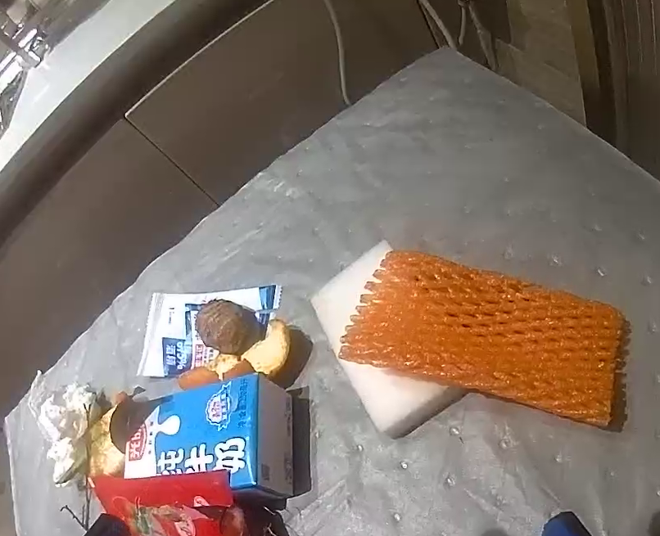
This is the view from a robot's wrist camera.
1. how far away is the spot at 476,335 from the camera in this shot
~23.5 cm.
2. How far into the scene is the spot at 321,179, counting from the camera?
~39.4 cm.
3. Please compare the spot at 160,59 and the spot at 106,211 and say which is nearer to the camera.
The spot at 160,59.
4. what's the real distance the spot at 183,39 to the spot at 580,225
~35.4 cm.
5. How far back from the lens is the spot at 196,478?
~24.7 cm.
6. What depth would a depth sensor at the camera report for the spot at 183,39?
~40.8 cm.
7. Depth reading at the spot at 580,225?
~27.4 cm.
